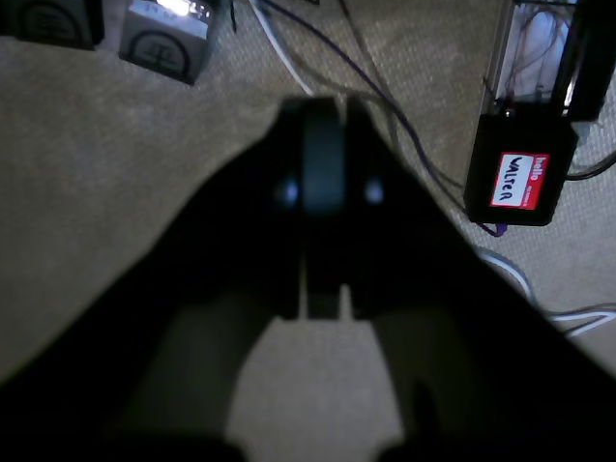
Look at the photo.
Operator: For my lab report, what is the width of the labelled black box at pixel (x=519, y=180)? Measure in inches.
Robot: 4.2 inches.
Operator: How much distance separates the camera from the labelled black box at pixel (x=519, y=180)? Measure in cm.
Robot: 60.2 centimetres.
